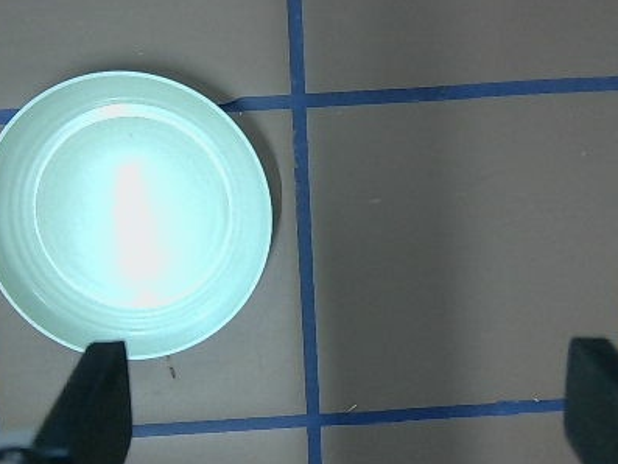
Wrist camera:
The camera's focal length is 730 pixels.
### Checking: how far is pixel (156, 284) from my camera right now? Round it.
20 in

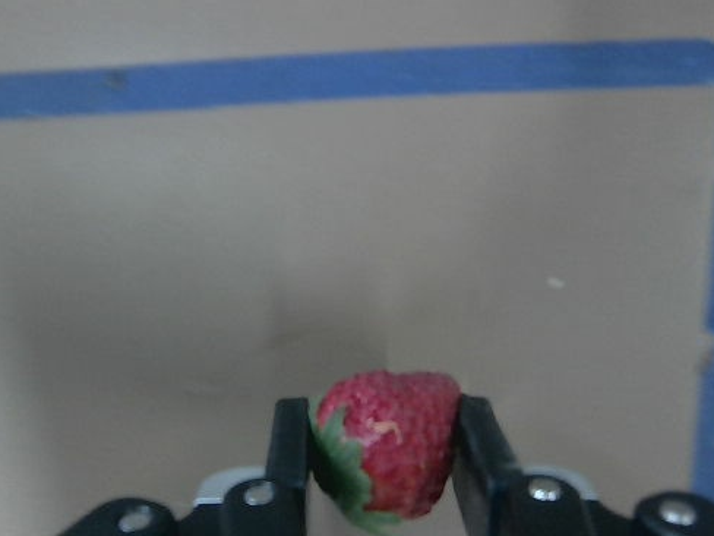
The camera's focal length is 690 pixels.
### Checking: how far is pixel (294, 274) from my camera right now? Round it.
6 in

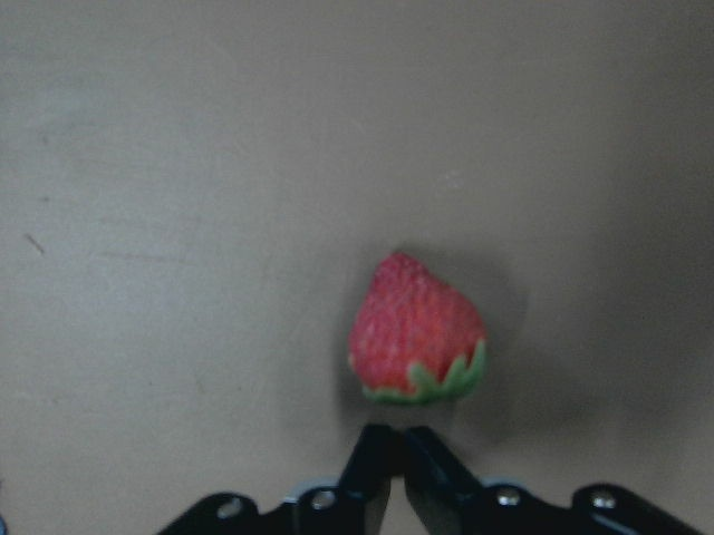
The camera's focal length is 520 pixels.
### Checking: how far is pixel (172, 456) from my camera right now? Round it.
6 in

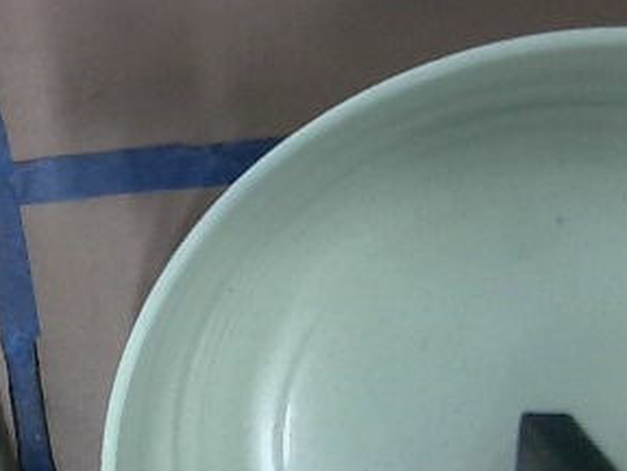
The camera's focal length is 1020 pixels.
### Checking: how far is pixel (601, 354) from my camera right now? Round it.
9 in

